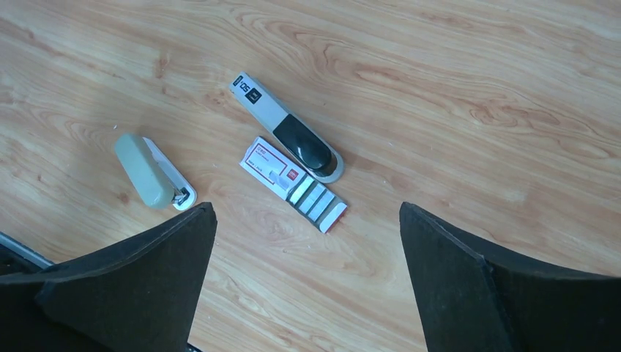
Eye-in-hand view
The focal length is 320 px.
**Question:** I'd like to know which is nearer the camera: the spot at [175, 46] or the spot at [288, 189]. Tell me briefly.
**Answer:** The spot at [288, 189] sits closer.

**Question:** Taking depth into account, what's the distance between the spot at [567, 283] and the spot at [411, 209] in centimetres? Tell me briefly.
**Answer:** I'd say 8.0 centimetres.

**Question:** How much farther away does the spot at [157, 271] sit than the spot at [518, 289] in centimetres? Tell me briefly.
**Answer:** About 3.0 centimetres further away.

**Question:** Is it the spot at [567, 283] or the spot at [197, 29] that's closer to the camera? Tell me briefly.
**Answer:** Pretty sure it's the spot at [567, 283].

